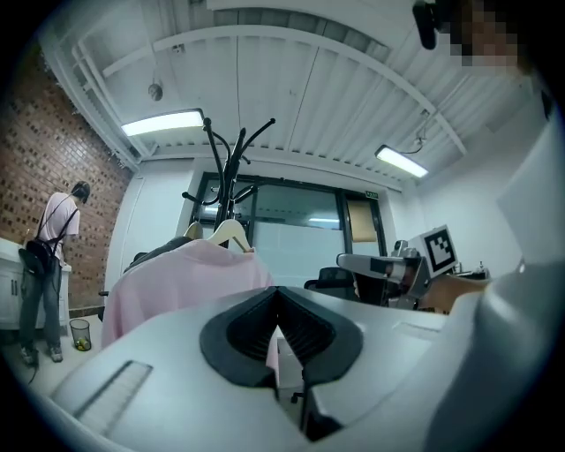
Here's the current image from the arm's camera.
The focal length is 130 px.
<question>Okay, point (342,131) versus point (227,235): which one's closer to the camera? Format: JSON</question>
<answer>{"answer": "point (227,235)"}</answer>
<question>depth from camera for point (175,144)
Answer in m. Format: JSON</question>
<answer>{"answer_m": 1.71}</answer>
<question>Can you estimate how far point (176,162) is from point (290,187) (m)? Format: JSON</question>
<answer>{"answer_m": 2.07}</answer>
